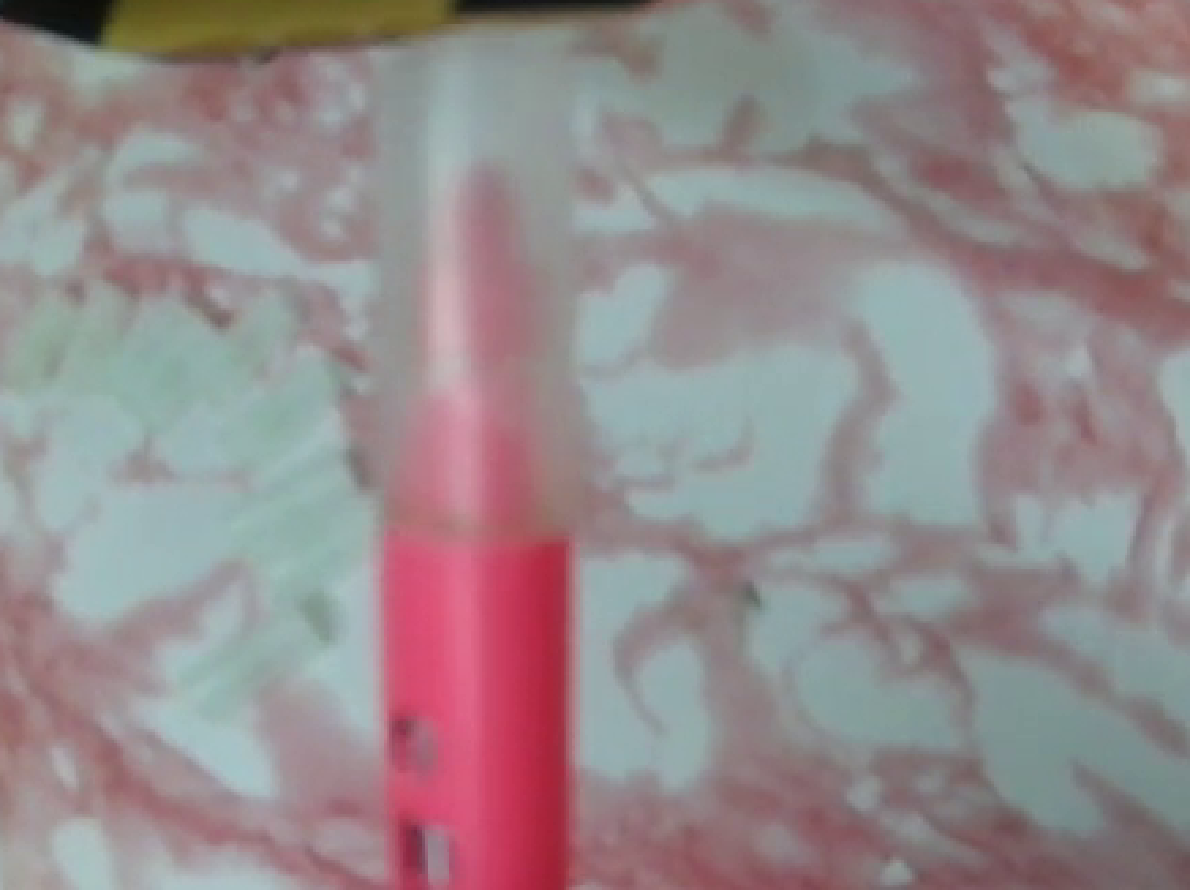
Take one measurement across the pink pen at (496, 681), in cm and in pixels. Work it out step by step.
Physical size ≈ 1.3 cm
Opposite edges: (386, 684), (568, 680)
Size in pixels = √((568 − 386)² + (684 − 680)²) = 182 px
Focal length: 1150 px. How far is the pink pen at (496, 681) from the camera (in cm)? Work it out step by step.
Depth = focal length × physical size / size in pixels = 1150 × 1.3 / 182 = 8.2 cm
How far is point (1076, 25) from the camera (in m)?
0.319
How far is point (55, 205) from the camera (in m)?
0.396
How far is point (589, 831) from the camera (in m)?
0.245
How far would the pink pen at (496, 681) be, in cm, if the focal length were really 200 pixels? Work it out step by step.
Depth = focal length × physical size / size in pixels = 200 × 1.3 / 182 = 1.4 cm
